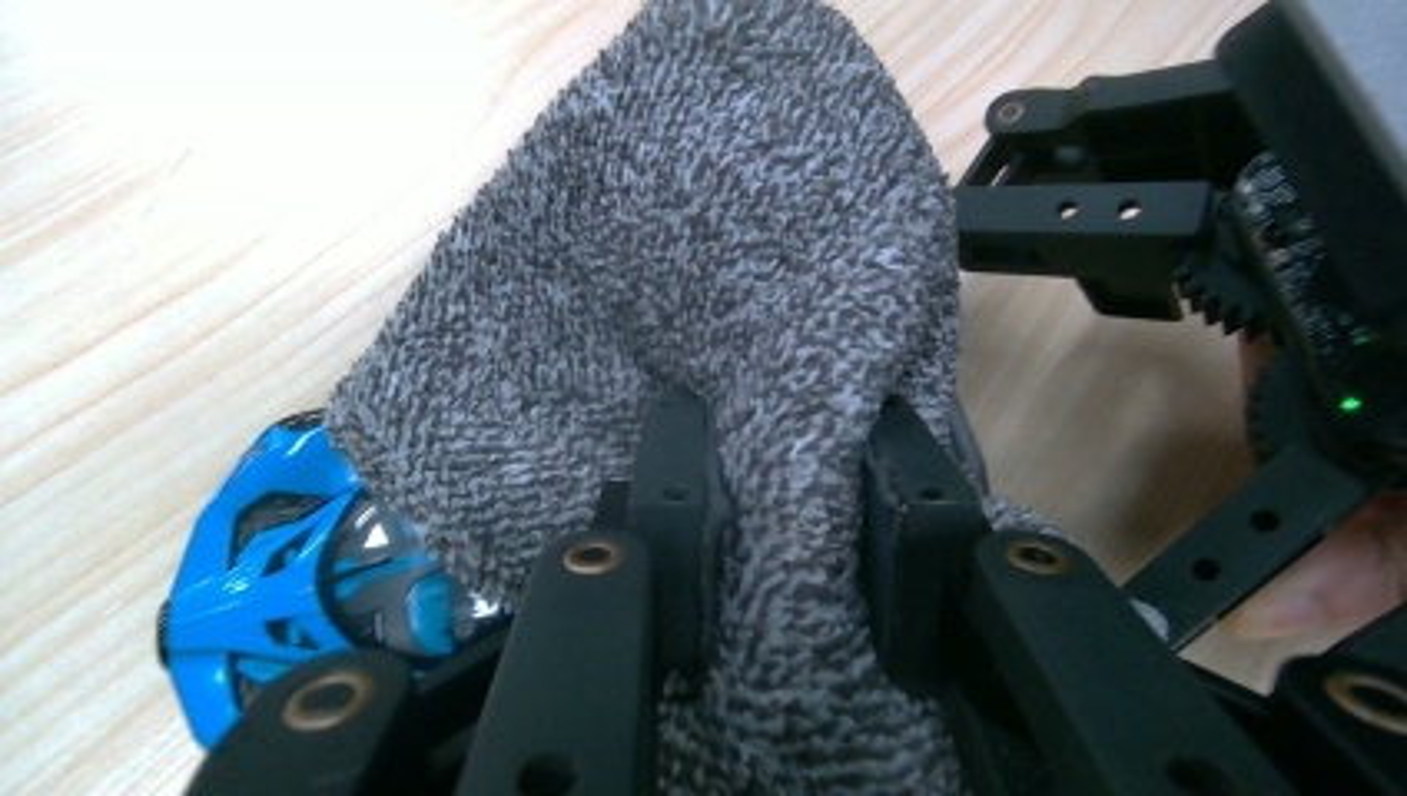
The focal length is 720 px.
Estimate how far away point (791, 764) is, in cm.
7.4
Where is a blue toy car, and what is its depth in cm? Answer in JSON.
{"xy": [310, 578], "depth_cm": 12.9}
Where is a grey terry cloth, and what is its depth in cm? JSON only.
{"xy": [701, 240], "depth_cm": 9.5}
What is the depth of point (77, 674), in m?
0.139
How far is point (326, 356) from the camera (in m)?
0.171
